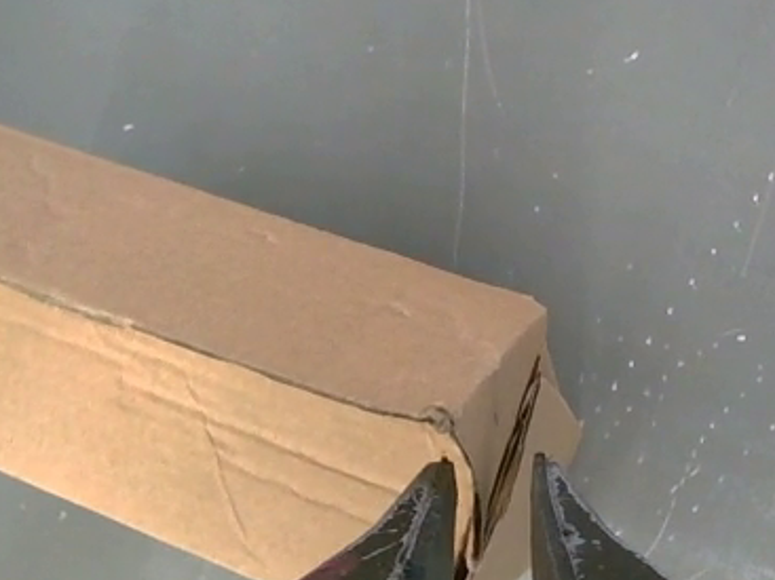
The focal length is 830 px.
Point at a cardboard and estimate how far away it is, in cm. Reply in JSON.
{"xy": [210, 370], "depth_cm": 16.8}
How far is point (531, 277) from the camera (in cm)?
35.6
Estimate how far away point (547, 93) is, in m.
0.360
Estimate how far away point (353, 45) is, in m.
0.376
